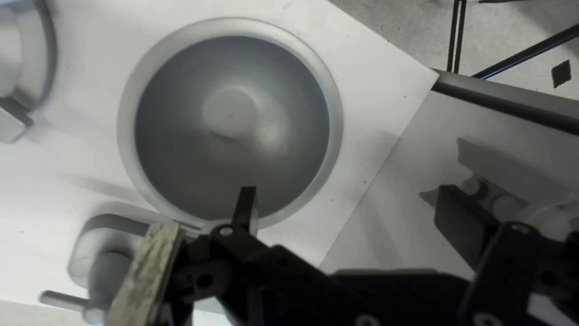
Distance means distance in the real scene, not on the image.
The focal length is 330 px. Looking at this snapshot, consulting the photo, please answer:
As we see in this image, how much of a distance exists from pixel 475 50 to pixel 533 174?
72.0 centimetres

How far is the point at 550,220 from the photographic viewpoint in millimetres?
141

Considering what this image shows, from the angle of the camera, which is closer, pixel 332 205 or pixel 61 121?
pixel 61 121

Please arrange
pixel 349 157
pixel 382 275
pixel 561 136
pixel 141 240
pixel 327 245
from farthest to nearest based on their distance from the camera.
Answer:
pixel 327 245, pixel 349 157, pixel 141 240, pixel 561 136, pixel 382 275

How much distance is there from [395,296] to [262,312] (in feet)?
0.13

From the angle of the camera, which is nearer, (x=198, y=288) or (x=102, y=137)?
(x=198, y=288)

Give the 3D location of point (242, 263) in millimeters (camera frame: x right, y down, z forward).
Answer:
(-14, 29, 96)

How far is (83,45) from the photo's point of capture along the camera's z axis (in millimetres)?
198

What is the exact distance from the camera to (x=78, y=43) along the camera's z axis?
0.20 meters

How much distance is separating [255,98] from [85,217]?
0.499ft

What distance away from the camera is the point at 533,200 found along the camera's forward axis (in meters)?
0.15

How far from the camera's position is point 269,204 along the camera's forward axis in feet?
0.85

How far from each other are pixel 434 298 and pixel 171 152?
0.20 metres

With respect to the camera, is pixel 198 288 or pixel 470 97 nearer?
pixel 198 288

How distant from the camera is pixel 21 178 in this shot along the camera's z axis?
0.729 feet

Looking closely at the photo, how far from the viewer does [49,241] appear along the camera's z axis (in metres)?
0.24

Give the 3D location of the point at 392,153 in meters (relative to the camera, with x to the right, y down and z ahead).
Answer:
(0.085, -0.009, 0.274)

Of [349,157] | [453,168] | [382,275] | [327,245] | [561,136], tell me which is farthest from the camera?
[327,245]

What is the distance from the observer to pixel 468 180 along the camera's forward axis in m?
0.19

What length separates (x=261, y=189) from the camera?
0.26 m

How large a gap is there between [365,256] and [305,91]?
13.4cm

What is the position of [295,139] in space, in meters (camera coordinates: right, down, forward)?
(0.004, -0.019, 0.256)

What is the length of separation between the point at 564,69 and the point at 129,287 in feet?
3.57
